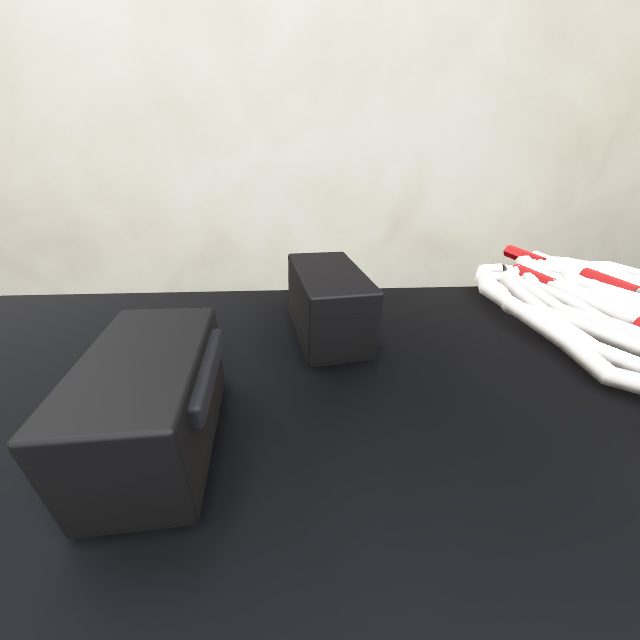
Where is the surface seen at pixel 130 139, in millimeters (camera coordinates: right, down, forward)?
(-665, -633, 1118)

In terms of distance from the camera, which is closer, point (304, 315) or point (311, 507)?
point (311, 507)

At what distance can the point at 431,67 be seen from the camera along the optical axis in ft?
3.71

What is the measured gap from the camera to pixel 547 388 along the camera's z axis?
21.4 centimetres

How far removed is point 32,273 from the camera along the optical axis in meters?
1.29

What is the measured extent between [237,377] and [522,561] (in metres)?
0.17

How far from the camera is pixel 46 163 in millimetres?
1120

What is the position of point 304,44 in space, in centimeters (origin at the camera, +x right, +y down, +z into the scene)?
(-5.1, -91.2, 105.5)

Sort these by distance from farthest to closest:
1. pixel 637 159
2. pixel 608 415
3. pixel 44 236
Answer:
pixel 637 159 → pixel 44 236 → pixel 608 415

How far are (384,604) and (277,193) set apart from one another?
1.32 meters

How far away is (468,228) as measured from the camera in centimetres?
145.0

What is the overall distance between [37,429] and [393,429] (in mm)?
154

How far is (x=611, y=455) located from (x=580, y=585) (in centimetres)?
8.2

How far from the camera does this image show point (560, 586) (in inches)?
4.61

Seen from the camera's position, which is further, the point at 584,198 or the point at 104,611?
the point at 584,198

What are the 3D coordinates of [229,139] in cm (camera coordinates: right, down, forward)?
(-32.9, -65.6, 115.7)

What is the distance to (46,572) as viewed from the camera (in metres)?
0.12

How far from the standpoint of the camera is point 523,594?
0.11m

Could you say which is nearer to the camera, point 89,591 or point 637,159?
point 89,591

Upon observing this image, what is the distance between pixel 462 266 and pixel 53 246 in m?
1.76

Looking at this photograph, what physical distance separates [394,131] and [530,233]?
2.711 feet

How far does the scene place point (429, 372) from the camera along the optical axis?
8.83 inches

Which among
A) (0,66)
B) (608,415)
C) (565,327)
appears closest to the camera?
(608,415)
